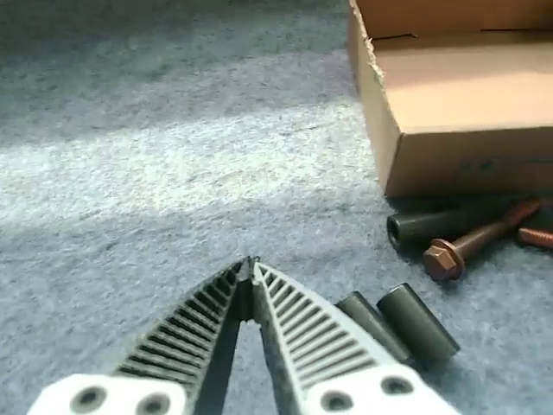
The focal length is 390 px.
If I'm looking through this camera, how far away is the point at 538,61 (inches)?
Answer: Close to 10.7in.
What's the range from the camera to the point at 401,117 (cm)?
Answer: Approximately 24.9cm.
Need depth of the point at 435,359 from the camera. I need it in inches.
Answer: Maybe 6.2in.
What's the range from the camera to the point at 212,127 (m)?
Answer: Roughly 0.260m.
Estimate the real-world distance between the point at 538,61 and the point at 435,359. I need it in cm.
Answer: About 23.2cm.
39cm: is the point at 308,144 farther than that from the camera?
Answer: No.
